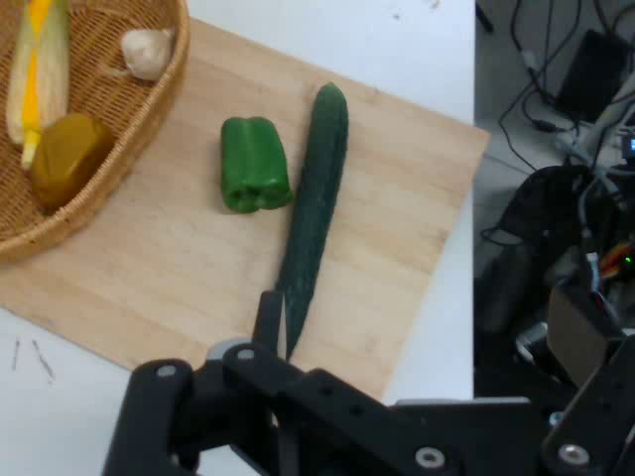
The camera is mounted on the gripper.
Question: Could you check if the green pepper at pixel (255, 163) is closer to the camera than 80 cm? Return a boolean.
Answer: True

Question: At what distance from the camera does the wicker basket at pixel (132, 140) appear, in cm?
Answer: 53.1 cm

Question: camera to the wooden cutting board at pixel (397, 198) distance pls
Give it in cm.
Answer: 58.8 cm

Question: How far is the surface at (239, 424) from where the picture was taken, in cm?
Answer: 13.3 cm

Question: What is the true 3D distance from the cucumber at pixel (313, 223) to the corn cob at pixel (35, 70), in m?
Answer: 0.302 m

